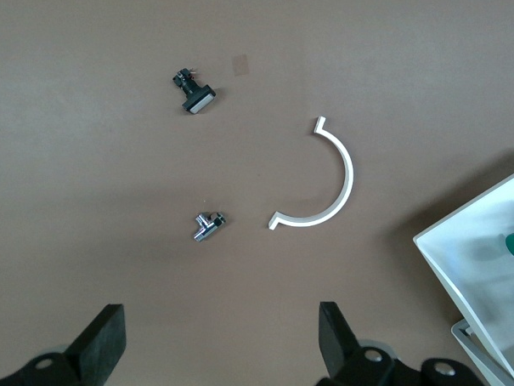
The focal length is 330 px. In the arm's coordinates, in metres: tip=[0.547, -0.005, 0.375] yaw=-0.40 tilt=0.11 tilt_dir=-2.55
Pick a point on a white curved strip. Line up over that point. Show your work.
White curved strip: at (297, 222)
Going straight down, the gripper lands at: (252, 181)
Offset right in the image ≈ 0.072 m
Offset up in the image ≈ -0.065 m
Image right, in the arm's axes = (cos(yaw), sin(yaw)) = (cos(-0.40), sin(-0.40)) = (0.921, -0.389)
Image up, in the arm's axes = (-sin(yaw), cos(yaw)) = (0.389, 0.921)
Move = offset right * image right + offset up * image up = 0.072 * (0.921, -0.389) + (-0.065) * (0.389, 0.921) = (0.041, -0.088) m
Target = tip + move = (0.547, -0.005) + (0.041, -0.088) = (0.588, -0.093) m
Length of the move = sqrt(0.041^2 + (-0.088)^2) = 0.097 m
Already lined up (within 0.02 m)? 0.097 >= 0.02, so no
